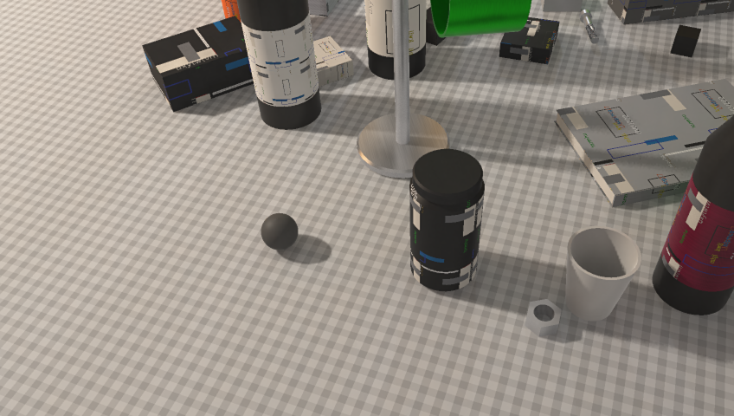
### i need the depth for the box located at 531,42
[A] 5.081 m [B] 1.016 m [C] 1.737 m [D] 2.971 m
B

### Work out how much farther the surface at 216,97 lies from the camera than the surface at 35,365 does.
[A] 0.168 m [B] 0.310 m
B

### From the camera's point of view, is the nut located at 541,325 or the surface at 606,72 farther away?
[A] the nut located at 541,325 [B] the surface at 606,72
B

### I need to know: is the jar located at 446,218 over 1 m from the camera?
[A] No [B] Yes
A

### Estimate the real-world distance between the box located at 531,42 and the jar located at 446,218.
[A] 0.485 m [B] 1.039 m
A

